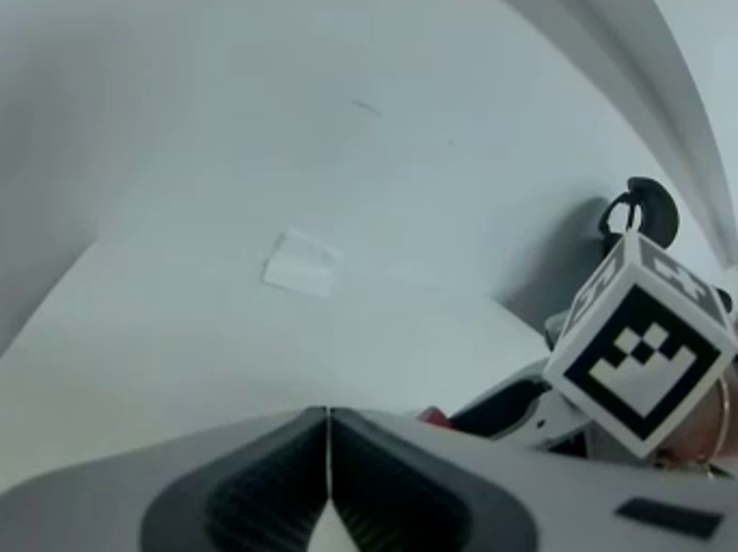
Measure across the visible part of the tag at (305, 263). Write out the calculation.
Real size ≈ 12.3 cm
Opposite edges: (269, 252), (339, 275)
Size in pixels = √((339 − 269)² + (275 − 252)²) = 74 px
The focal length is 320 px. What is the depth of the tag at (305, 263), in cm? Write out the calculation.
Distance from the camera = focal length × real size / size in pixels = 320 × 12.3 / 74 = 53.2 cm
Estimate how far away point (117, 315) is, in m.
0.29
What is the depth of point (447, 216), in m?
0.59
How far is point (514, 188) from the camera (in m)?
0.62
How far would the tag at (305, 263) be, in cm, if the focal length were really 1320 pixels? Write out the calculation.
Distance from the camera = focal length × real size / size in pixels = 1320 × 12.3 / 74 = 219.4 cm
